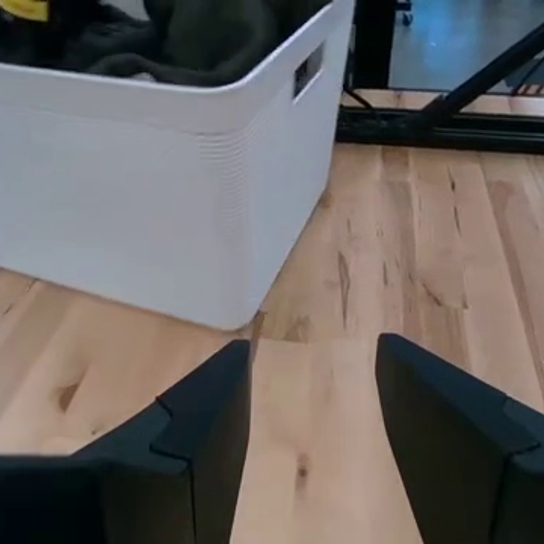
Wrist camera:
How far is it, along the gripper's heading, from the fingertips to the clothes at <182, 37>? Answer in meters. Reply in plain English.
The approach-axis offset between the TCP and the clothes at <182, 37> is 0.295 meters.
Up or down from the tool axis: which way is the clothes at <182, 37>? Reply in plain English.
To aim directly at the clothes at <182, 37>, the end effector must shift, in its own frame, up.
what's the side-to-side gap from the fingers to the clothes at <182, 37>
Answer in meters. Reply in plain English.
Laterally, the clothes at <182, 37> lies away from the gripper tips by 0.078 meters to the left.
